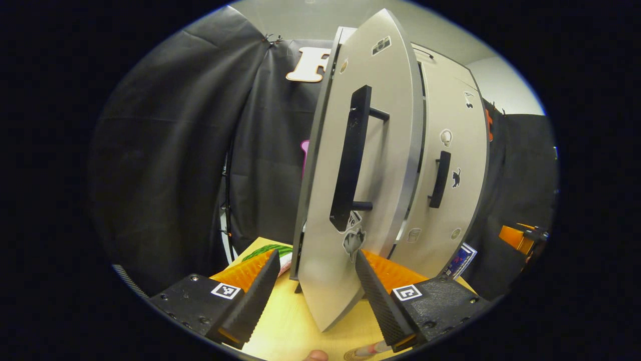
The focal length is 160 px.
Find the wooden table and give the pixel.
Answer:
(285, 331)

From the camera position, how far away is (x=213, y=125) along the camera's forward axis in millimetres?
462

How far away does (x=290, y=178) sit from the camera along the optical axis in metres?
0.72

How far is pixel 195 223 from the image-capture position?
459 millimetres

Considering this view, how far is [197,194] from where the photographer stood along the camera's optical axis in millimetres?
461

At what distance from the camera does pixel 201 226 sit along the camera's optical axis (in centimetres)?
49.4

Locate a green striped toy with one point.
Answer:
(272,248)

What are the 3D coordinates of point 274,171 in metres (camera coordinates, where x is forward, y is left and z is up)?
(0.721, 0.220, 0.058)

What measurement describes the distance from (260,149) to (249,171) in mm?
128

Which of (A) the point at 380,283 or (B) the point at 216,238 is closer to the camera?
(A) the point at 380,283

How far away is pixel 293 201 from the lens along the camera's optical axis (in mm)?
742

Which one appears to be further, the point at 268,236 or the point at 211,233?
the point at 268,236

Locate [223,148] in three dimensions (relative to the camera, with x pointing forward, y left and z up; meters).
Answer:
(0.567, 0.409, 0.164)

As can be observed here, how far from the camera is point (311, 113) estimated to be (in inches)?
25.83

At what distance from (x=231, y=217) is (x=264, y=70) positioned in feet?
2.93

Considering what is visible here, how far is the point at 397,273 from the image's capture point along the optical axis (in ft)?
0.28

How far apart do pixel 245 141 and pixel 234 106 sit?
193mm

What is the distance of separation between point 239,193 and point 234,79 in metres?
0.59
